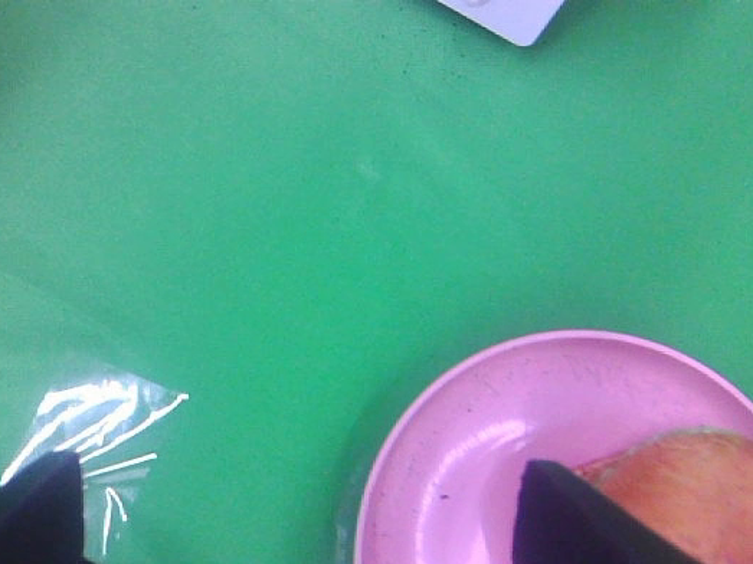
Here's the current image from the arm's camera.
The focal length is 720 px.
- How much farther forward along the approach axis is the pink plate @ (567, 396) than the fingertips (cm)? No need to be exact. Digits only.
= 21
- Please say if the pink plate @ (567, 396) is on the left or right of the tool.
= right
